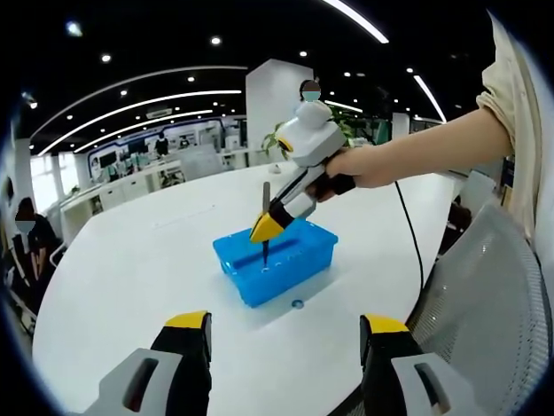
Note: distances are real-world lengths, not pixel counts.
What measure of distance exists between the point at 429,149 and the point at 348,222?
29.5cm

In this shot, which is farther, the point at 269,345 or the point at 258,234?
the point at 258,234

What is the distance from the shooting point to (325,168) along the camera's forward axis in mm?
219

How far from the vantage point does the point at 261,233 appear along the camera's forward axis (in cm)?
24.1

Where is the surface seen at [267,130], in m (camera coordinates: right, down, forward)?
(-0.169, -1.252, 2.864)

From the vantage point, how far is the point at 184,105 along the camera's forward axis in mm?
3972

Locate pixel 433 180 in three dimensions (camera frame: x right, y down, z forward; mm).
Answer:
(1024, -211, 911)

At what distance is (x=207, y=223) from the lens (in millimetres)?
482

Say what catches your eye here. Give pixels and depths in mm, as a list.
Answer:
- container (296, 255): 235 mm
- tweezers (265, 246): 259 mm

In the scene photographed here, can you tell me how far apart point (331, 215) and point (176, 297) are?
405 mm

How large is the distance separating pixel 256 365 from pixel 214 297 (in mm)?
126

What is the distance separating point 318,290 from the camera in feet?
0.81

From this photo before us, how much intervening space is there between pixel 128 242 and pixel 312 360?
0.53 m

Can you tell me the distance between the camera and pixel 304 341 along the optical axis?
0.17 meters

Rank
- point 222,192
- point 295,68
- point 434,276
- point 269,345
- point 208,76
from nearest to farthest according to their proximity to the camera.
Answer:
point 269,345 → point 434,276 → point 222,192 → point 295,68 → point 208,76

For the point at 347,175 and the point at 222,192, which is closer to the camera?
the point at 347,175

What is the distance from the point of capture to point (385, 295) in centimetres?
21.7

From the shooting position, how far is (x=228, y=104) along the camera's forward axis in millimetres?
4350
